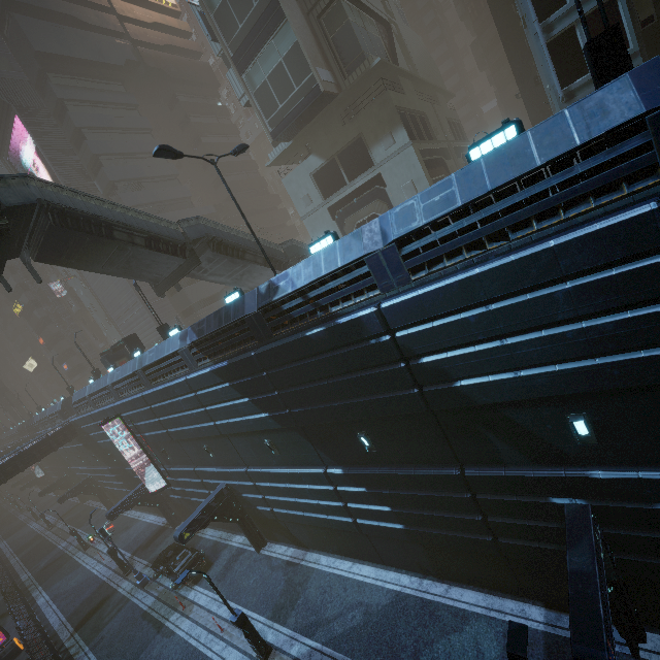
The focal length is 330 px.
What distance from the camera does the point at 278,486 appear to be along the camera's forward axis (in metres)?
16.9

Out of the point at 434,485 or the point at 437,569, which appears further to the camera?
the point at 437,569

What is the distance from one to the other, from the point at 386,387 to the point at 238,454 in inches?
447

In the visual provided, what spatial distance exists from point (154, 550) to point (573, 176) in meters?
34.8

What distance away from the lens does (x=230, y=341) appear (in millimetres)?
14305

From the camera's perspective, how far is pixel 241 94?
97.3 feet

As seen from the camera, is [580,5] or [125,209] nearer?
[580,5]

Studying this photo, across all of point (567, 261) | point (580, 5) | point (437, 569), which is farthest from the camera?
point (437, 569)

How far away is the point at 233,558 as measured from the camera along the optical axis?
21.2 meters

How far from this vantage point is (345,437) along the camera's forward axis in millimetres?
12867

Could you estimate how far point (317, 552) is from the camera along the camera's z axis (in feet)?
60.1

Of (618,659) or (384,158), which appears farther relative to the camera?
(384,158)

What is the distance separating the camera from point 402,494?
1232 cm

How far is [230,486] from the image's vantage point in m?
20.0

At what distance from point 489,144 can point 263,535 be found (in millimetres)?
23644

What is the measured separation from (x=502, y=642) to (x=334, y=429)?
8.78 meters

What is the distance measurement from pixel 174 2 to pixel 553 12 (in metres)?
58.8

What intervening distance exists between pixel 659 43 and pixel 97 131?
46.7m

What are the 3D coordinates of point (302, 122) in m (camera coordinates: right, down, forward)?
(-2.19, -16.64, 26.42)

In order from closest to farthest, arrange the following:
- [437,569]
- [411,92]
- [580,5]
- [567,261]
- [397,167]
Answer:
1. [567,261]
2. [580,5]
3. [437,569]
4. [397,167]
5. [411,92]

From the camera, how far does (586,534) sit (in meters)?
8.08

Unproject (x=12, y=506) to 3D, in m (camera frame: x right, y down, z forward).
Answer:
(-65.88, 36.75, 68.56)

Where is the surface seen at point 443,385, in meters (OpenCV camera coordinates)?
(3.25, 1.57, 9.41)
